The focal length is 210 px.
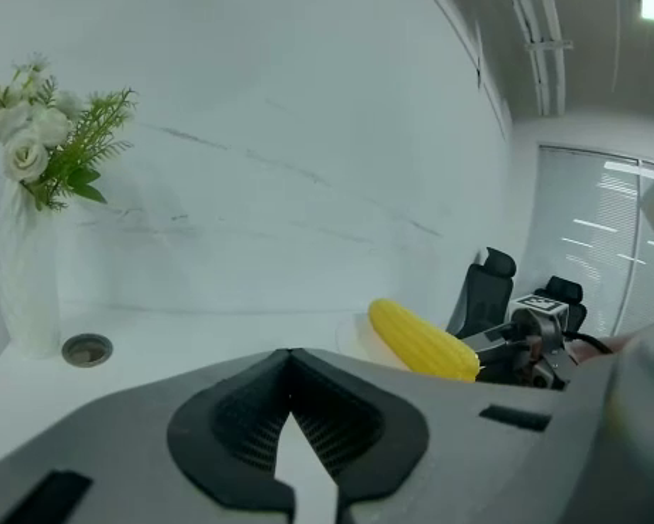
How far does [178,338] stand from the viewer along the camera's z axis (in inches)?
11.24

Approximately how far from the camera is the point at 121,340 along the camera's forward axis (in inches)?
8.68

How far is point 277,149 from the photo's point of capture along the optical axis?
377mm

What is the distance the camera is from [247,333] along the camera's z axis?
1.240 feet

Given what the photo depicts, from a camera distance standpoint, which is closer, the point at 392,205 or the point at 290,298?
the point at 290,298

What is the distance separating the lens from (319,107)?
40.3 cm

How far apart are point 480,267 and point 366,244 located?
4.269 ft

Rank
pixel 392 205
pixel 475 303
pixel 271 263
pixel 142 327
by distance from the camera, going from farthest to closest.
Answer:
pixel 475 303
pixel 392 205
pixel 271 263
pixel 142 327

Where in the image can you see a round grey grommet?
[87,348]

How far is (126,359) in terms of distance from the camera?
19.7 centimetres

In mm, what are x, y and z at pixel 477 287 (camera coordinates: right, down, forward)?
(1095, 193, 1453)

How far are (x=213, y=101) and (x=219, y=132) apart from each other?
5.8 cm

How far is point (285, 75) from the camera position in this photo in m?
0.335

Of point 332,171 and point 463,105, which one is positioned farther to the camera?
point 463,105

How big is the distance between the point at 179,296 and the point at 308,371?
365 millimetres

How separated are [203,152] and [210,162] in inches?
0.83

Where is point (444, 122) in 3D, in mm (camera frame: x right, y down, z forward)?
(504, -551, 748)

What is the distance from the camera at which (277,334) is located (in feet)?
1.342
